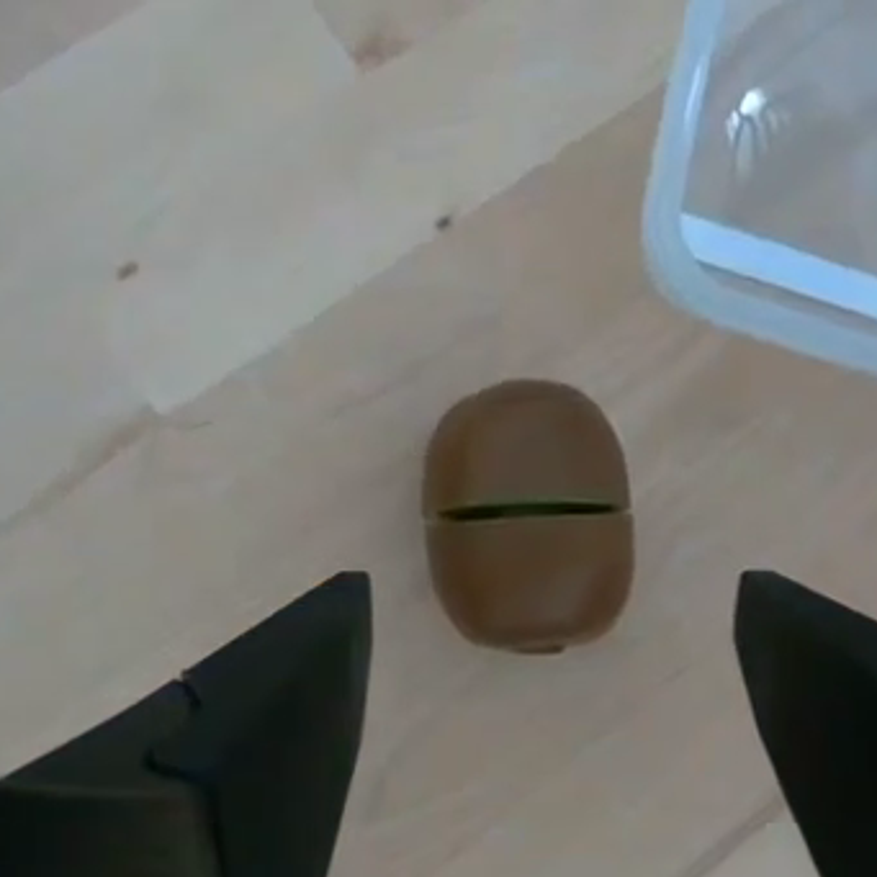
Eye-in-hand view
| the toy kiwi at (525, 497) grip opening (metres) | 0.048 |
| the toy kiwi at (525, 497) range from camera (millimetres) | 186 |
